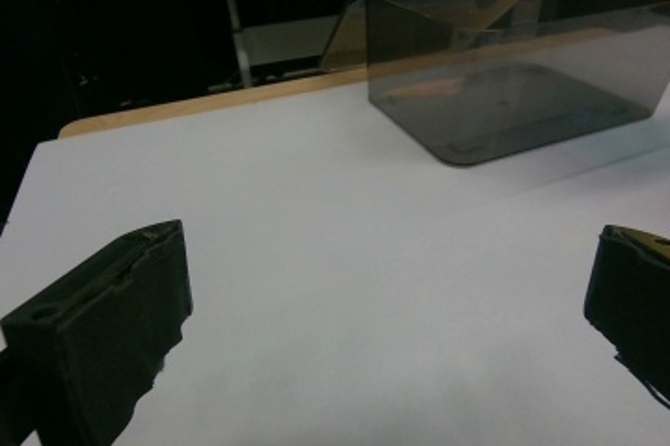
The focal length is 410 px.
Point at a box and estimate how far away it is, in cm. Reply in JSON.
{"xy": [505, 77], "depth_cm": 27.0}
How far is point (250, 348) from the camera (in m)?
0.194
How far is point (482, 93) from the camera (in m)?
0.272
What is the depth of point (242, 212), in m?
0.276
